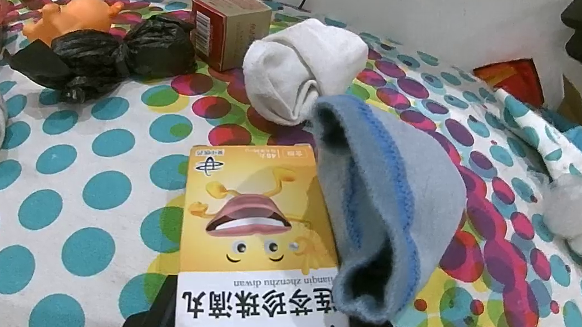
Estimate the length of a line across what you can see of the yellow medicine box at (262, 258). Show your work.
True size ≈ 4.9 cm
Opposite edges: (180, 260), (335, 258)
Apparent size = √((335 - 180)² + (260 - 258)²) = 155 px
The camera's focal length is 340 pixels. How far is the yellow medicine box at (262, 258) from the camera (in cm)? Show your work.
Depth = focal length × true size / apparent size = 340 × 4.9 / 155 = 10.7 cm
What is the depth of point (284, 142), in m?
0.190
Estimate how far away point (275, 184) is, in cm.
12.4
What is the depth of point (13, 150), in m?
0.163
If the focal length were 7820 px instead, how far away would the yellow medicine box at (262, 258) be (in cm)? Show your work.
Depth = focal length × true size / apparent size = 7820 × 4.9 / 155 = 247.2 cm
